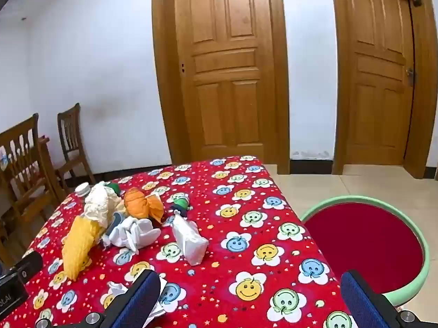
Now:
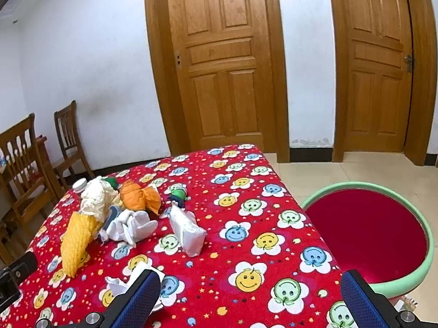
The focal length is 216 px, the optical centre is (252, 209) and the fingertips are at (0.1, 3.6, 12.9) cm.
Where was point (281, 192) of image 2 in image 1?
[281, 204]
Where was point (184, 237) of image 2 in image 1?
[187, 246]
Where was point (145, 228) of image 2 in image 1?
[148, 236]
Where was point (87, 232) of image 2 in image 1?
[89, 236]
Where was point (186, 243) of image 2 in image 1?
[188, 251]
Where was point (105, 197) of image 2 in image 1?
[109, 203]
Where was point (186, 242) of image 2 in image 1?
[189, 251]
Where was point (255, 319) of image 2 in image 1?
[254, 326]
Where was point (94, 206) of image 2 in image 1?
[98, 212]
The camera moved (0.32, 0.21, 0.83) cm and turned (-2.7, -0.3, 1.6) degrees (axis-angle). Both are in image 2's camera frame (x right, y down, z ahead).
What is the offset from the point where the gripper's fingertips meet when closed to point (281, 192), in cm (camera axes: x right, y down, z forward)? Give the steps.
In image 1: (281, 204)
Lens distortion: small
Corrected for the turn = (281, 204) rotated by (2.7, 0.3, -1.6) degrees = (282, 193)
Shift in x = 282 - 281 = 1 px, too small to triangulate
Estimated depth ≈ 32.8 cm
Right of the camera = (x - centre x) * depth / focal length = (281 - 252) * 32.8 / 216 = 4.4 cm
Down from the camera = (y - centre y) * depth / focal length = (192 - 209) * 32.8 / 216 = -2.6 cm
From the fingertips = (right, down, depth) - fingertips = (4.4, -2.6, 32.8) - (0.1, 3.6, 12.9) = (4.3, -6.2, 19.9) cm
Would closing now pinch that exact spot? no
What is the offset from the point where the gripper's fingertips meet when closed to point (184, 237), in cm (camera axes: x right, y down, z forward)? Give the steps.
In image 1: (187, 246)
Lens distortion: small
Corrected for the turn = (187, 246) rotated by (2.7, 0.3, -1.6) degrees = (190, 237)
Shift in x = 190 - 184 = 6 px, too small to triangulate
Estimated depth ≈ 23.3 cm
Right of the camera ≈ -7.7 cm
Down from the camera ≈ 3.1 cm
From the fingertips = (right, down, depth) - fingertips = (-7.7, 3.1, 23.3) - (0.1, 3.6, 12.9) = (-7.8, -0.5, 10.4) cm
Would closing now pinch that exact spot? no
